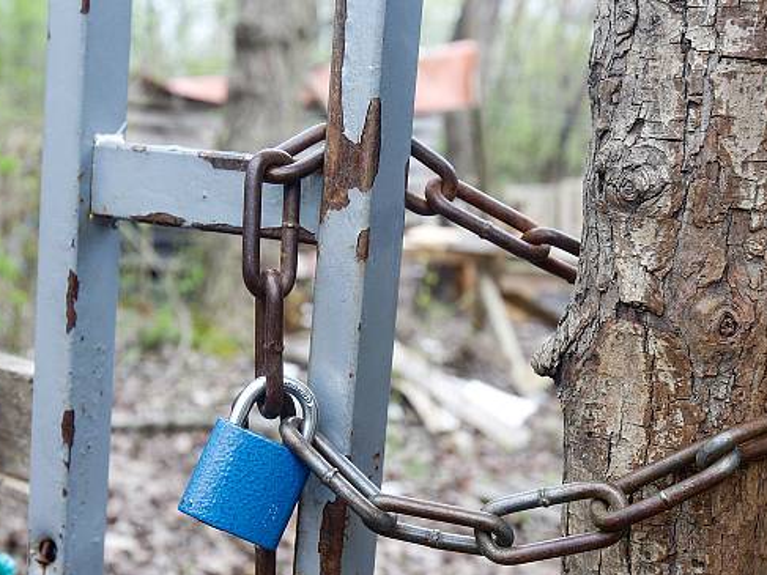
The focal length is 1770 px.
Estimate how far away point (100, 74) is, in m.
0.972
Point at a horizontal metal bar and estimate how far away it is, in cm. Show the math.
Position in the image: (186, 188)
Edges: (93, 172), (317, 211)
Apparent span = √((317 − 93)² + (211 − 172)²) = 227 px
Actual span ≈ 12.1 cm
Depth = focal length × actual span / apparent span = 1770 × 12.1 / 227 = 94.3 cm
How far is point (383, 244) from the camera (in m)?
0.879
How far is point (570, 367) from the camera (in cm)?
84.2
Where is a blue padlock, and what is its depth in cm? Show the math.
Position in the image: (249, 471)
Edges: (226, 531), (289, 378)
Apparent span = √((289 − 226)² + (531 − 378)²) = 165 px
Actual span ≈ 8.0 cm
Depth = focal length × actual span / apparent span = 1770 × 8.0 / 165 = 85.8 cm
